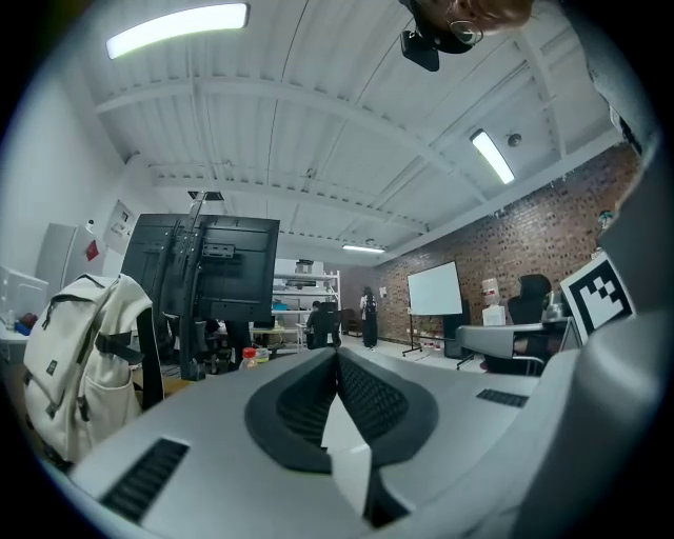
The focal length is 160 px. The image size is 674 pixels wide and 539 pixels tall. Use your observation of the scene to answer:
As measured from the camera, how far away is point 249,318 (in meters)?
0.84

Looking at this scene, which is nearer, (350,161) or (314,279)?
(350,161)

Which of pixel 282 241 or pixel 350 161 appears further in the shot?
pixel 282 241

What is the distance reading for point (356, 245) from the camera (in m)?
3.78

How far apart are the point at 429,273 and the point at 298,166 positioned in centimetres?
296.9

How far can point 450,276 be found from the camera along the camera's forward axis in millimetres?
2447

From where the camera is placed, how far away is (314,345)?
2.48 m

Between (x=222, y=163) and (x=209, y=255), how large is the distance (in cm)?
191.9

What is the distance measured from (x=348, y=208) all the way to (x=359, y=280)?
319.1cm

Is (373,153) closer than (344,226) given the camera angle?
Yes

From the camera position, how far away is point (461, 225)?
2.80 m

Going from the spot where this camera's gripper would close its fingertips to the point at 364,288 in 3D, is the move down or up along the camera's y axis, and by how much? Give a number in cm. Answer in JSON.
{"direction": "down", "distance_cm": 59.6}

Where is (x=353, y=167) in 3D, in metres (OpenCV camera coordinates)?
(0.259, -1.439, 2.070)

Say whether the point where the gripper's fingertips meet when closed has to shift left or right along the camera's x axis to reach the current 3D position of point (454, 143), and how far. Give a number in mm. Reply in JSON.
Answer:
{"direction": "right", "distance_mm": 1574}

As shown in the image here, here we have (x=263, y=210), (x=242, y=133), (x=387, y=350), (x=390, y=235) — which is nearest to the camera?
(x=242, y=133)

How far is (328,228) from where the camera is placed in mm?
3883

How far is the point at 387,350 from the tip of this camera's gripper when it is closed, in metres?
4.27

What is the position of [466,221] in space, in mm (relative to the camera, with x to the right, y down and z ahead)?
(2738, -962, 2718)

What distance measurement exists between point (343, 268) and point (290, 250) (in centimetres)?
207.1

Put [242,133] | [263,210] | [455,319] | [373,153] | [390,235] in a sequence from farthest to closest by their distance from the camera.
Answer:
1. [390,235]
2. [263,210]
3. [455,319]
4. [373,153]
5. [242,133]

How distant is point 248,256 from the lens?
94.9 cm

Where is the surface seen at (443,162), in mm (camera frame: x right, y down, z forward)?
(1473, -1426, 1680)

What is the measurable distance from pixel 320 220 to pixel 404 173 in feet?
6.51

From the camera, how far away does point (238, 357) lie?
1371mm

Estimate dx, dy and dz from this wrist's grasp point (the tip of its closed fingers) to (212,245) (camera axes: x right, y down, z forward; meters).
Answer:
(-0.746, -0.183, 0.701)

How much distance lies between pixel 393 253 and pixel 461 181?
9.738 feet

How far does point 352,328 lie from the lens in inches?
224.24
